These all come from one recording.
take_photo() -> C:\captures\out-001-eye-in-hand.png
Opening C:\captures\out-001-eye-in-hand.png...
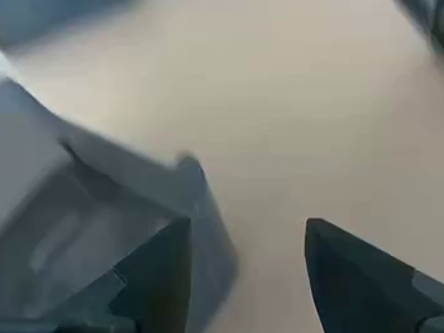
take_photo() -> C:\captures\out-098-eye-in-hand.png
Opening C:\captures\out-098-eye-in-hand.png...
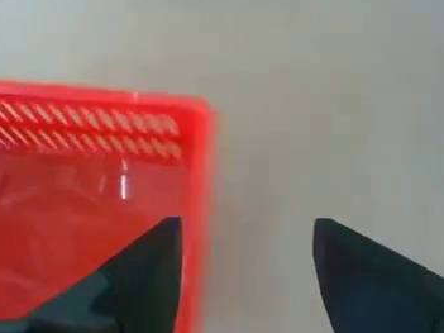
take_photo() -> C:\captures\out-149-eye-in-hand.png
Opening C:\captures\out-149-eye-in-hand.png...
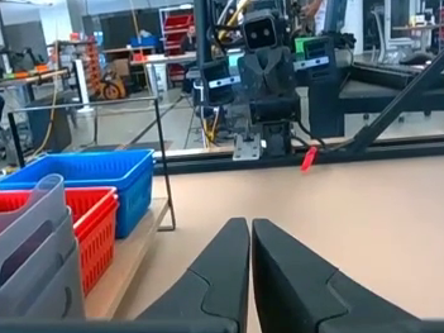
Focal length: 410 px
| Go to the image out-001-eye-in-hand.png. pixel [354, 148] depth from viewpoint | 277 millimeters. |
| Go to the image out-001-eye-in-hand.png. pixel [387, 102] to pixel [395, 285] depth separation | 220 millimeters. |
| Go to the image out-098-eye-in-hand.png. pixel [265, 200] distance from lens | 233 millimeters. |
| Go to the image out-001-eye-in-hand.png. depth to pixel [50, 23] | 476 millimeters. |
